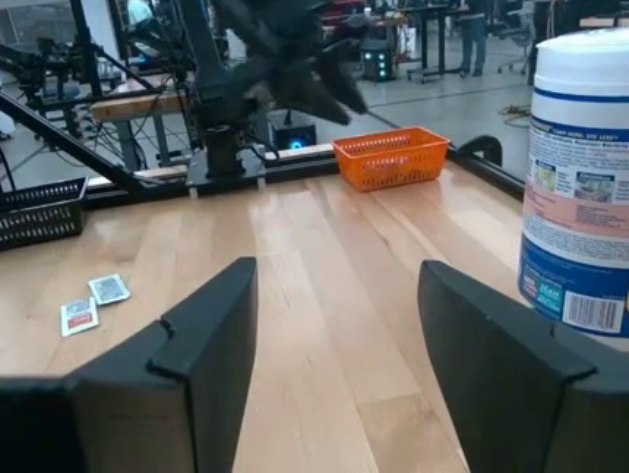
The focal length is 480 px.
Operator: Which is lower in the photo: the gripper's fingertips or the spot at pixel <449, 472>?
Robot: In the photo, the spot at pixel <449, 472> appears lower than the gripper's fingertips.
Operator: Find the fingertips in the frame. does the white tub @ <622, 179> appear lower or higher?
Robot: The white tub @ <622, 179> is higher in the frame.
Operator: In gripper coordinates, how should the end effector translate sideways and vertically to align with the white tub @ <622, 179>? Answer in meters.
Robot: It's 0.19 m right and 0.03 m down in the gripper's frame.
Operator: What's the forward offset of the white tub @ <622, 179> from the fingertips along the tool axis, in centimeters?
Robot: The white tub @ <622, 179>: 18 cm.
